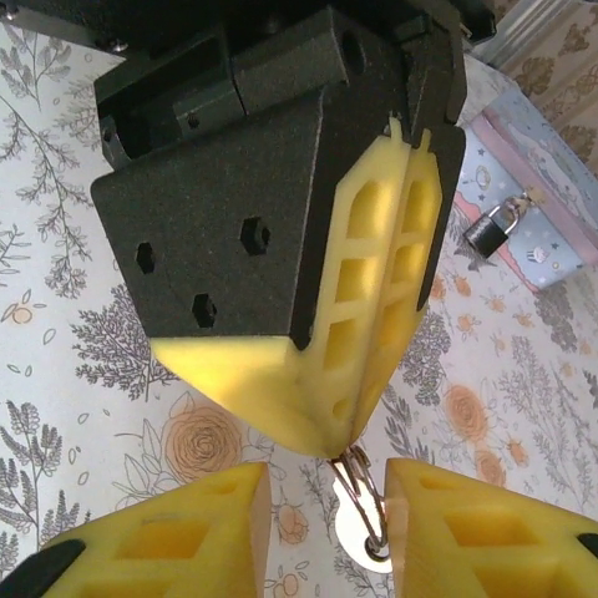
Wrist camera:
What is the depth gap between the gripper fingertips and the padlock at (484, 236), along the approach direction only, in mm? Approx. 357 mm
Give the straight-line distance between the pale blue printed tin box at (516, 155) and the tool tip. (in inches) Approx. 15.9 in
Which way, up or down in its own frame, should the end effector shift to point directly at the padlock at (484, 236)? Down
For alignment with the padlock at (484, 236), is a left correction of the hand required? No
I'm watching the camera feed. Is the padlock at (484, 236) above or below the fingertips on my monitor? Above
